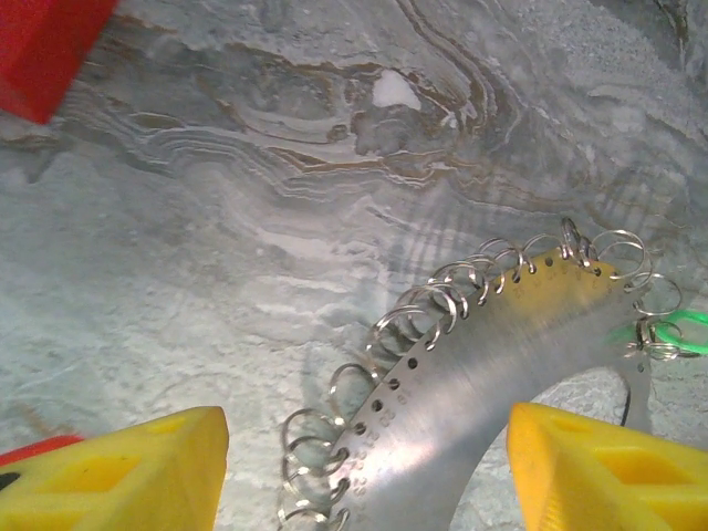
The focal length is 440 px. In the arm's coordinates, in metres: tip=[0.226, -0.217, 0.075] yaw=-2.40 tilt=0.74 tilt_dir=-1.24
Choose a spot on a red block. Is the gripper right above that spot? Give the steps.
Red block: at (50, 50)
Spot straight below the gripper: (304, 404)
Offset right in the image ≈ -0.084 m
Offset up in the image ≈ 0.102 m
Image right, in the arm's axes = (cos(yaw), sin(yaw)) = (cos(-2.40), sin(-2.40)) = (-0.737, -0.675)
Image up, in the arm's axes = (-sin(yaw), cos(yaw)) = (0.675, -0.737)
Move = offset right × image right + offset up × image up = -0.084 × (-0.737, -0.675) + 0.102 × (0.675, -0.737) = (0.131, -0.018) m
New position = tip + move = (0.226, -0.217) + (0.131, -0.018) = (0.357, -0.235) m
Distance to move = √(0.131² + (-0.018)²) = 0.132 m
Lined up (within 0.02 m)? 0.132 ≥ 0.02, so no
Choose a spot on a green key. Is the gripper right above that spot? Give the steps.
Green key: at (669, 332)
Spot straight below the gripper: (304, 404)
Offset right in the image ≈ 0.174 m
Offset up in the image ≈ 0.028 m
Image right, in the arm's axes = (cos(yaw), sin(yaw)) = (cos(-2.40), sin(-2.40)) = (-0.737, -0.675)
Image up, in the arm's axes = (-sin(yaw), cos(yaw)) = (0.675, -0.737)
Move = offset right × image right + offset up × image up = 0.174 × (-0.737, -0.675) + 0.028 × (0.675, -0.737) = (-0.109, -0.138) m
New position = tip + move = (0.226, -0.217) + (-0.109, -0.138) = (0.117, -0.355) m
Distance to move = √((-0.109)² + (-0.138)²) = 0.176 m
Lined up (within 0.02 m)? 0.176 ≥ 0.02, so no
